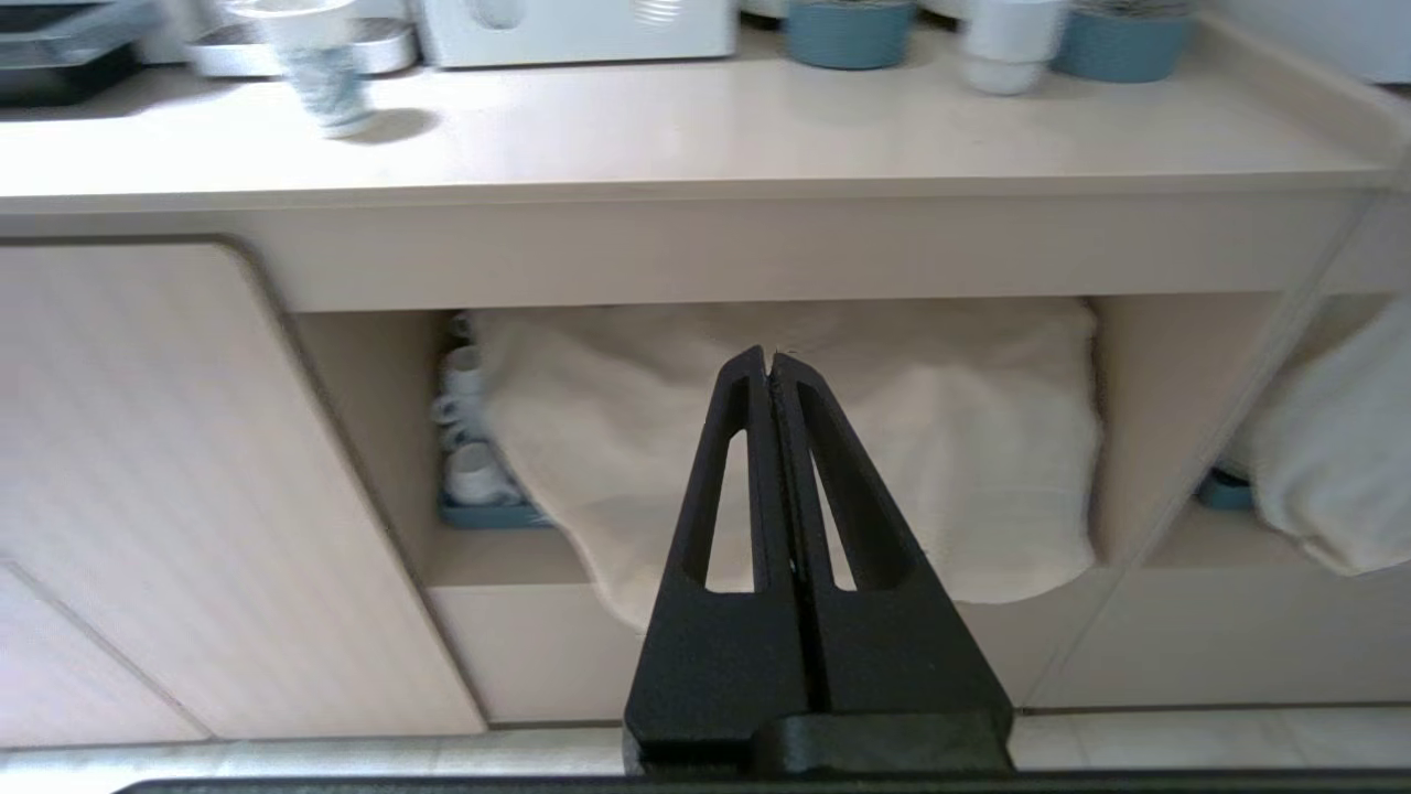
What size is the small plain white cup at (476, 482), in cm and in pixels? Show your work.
Actual span ≈ 7.8 cm
Edge pixels: (455, 450), (491, 504)
Span in pixels = sqrt((491 - 455)^2 + (504 - 450)^2) = 65 px
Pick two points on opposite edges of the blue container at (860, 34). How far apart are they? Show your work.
Actual span ≈ 11.1 cm
Edge pixels: (785, 34), (908, 34)
Span in pixels = 908 - 785 = 123 px
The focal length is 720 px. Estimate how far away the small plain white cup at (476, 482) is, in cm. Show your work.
Depth = focal length * actual span / span in pixels = 720 * 7.8 / 65 = 86.4 cm
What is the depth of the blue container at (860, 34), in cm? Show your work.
Depth = focal length * actual span / span in pixels = 720 * 11.1 / 123 = 65.0 cm
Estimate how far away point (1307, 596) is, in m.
0.87
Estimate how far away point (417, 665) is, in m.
0.90
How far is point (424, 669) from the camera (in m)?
0.91
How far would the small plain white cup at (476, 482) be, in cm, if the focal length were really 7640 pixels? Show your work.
Depth = focal length * actual span / span in pixels = 7640 * 7.8 / 65 = 916.8 cm
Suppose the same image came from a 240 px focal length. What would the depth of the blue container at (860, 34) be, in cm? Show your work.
Depth = focal length * actual span / span in pixels = 240 * 11.1 / 123 = 21.7 cm
